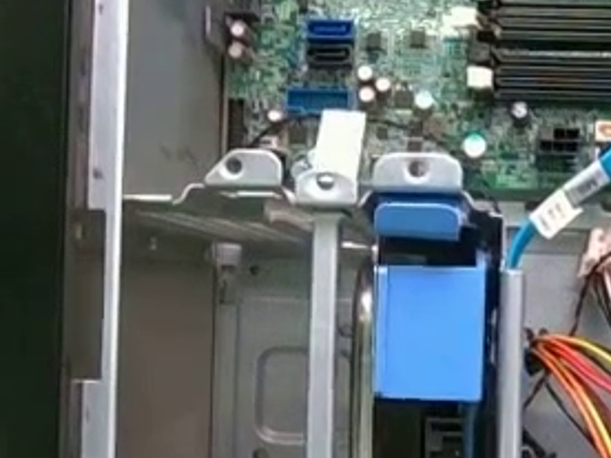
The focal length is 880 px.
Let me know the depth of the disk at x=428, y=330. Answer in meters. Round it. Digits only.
0.17

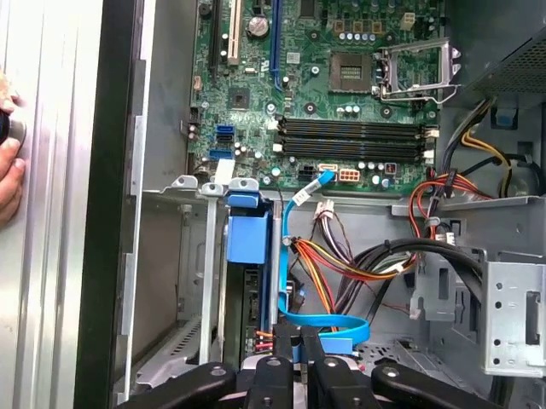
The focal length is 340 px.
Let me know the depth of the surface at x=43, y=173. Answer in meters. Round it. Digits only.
0.36

